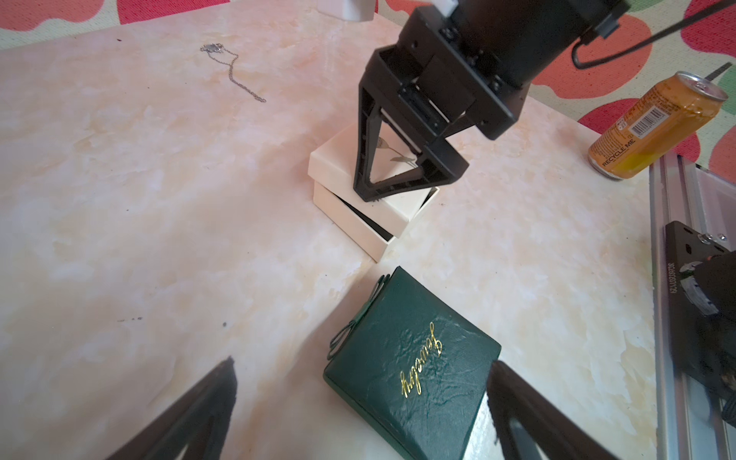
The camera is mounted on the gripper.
Input: For alignment with the green jewelry box @ (410, 357), what lateral step should the arm take? Reply in plain English.
Output: About 2.9cm right.
Input: Is the white lift-off lid jewelry box @ (374, 222) less than 8cm away from the gripper tips or not? Yes or no?
Output: no
Input: I'd like the distance from the camera to the green jewelry box @ (410, 357). Reply in plain English.
Output: 15.8cm from the camera.
